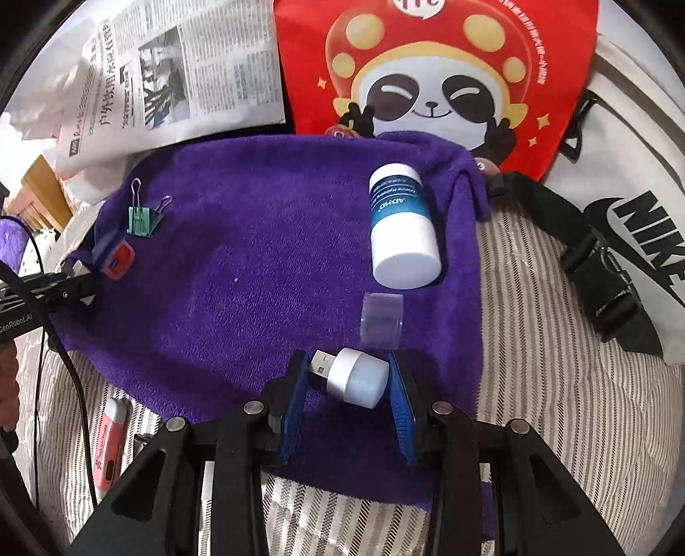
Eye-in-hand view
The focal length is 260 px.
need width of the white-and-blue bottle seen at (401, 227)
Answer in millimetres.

My estimate is 35 millimetres.

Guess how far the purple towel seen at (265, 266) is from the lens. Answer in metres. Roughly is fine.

0.16 metres from the camera.

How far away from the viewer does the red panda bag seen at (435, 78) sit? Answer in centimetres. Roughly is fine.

That's 13 centimetres.

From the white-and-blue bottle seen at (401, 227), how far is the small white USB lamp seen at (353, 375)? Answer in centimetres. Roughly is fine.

Close to 7 centimetres.

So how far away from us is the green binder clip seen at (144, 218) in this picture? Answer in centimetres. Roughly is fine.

I'd estimate 18 centimetres.

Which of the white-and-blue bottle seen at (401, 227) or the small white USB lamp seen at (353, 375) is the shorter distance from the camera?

The small white USB lamp is closer to the camera.

